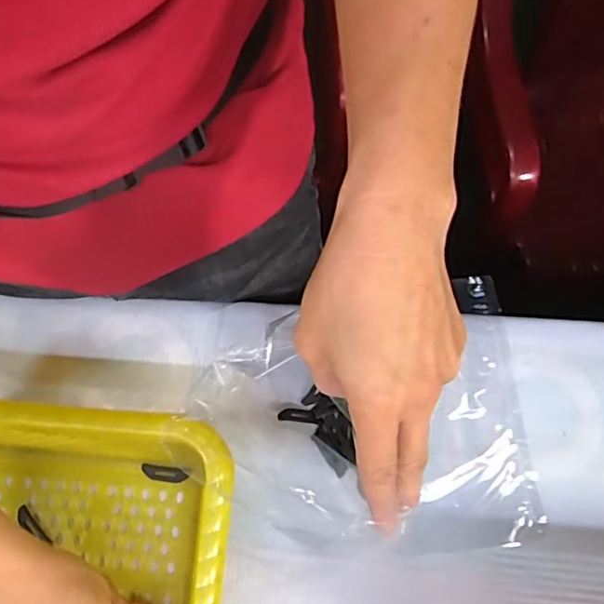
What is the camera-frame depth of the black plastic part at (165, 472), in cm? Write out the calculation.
Edges: (141, 469), (189, 476)
True span across the view: about 3.5 cm
Span in the image = sqrt((189 - 141)^2 + (476 - 469)^2) = 49 px
Focal length: about 570 px
Depth = focal length * true span / span in the image = 570 * 3.5 / 49 = 40.7 cm
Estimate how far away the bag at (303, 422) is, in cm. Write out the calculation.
Edges: (190, 415), (522, 415)
True span across the view: about 24.1 cm
Span in the image = 522 - 190 = 332 px
Depth = focal length * true span / span in the image = 570 * 24.1 / 332 = 41.4 cm
